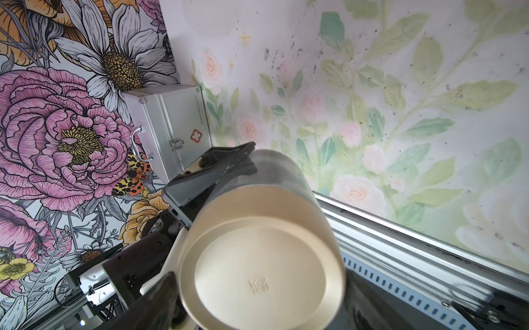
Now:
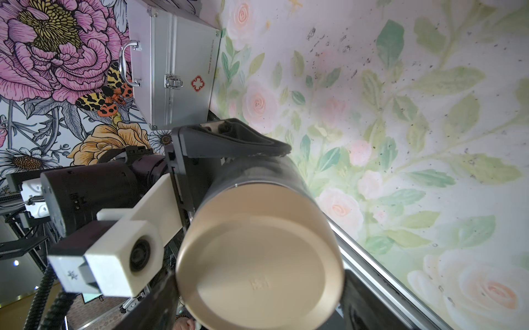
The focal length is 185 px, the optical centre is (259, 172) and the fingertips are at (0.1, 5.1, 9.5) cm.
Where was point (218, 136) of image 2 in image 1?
[196, 173]
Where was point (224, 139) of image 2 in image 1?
[202, 172]
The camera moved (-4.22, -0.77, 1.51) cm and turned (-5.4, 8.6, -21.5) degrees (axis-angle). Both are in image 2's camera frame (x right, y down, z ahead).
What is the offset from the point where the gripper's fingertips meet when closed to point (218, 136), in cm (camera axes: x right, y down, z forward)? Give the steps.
Match in image 1: (196, 173)
Lens distortion: small
Corrected for the turn = (196, 173) rotated by (5.4, -8.6, 21.5) degrees = (171, 125)
Disparity in x = 171 - 218 = -47 px
Pixels from centre = 171 - 259 = -88 px
Depth = (focal length * move right - pixels from centre * move ahead) / disparity = (185 * (-4.22) - (-88) * 1.51) / (-47) = (-780.7 - (-132.88)) / (-47) = -647.82 / (-47) = 13.8 cm
Right of the camera ≈ -3.1 cm
Down from the camera ≈ -2.5 cm
From the fingertips = (right, down, depth) - fingertips = (-3.1, -2.5, 13.8) - (0.1, 5.1, 9.5) = (-3.2, -7.6, 4.3) cm
Is that point where the fingertips would close? no
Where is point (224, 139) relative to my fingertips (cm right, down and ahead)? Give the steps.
Match in image 1: (202, 172)
Lens distortion: small
Corrected for the turn = (202, 172) rotated by (5.4, -8.6, 21.5) degrees = (177, 127)
Disparity in x = 177 - 224 = -47 px
Pixels from centre = 177 - 259 = -82 px
Depth = (focal length * move right - pixels from centre * move ahead) / disparity = (185 * (-4.22) - (-82) * 1.51) / (-47) = (-780.7 - (-123.82)) / (-47) = -656.88 / (-47) = 14.0 cm
Right of the camera ≈ -2.7 cm
Down from the camera ≈ -2.3 cm
From the fingertips = (right, down, depth) - fingertips = (-2.7, -2.3, 14.0) - (0.1, 5.1, 9.5) = (-2.8, -7.4, 4.5) cm
Is that point where the fingertips would close? no
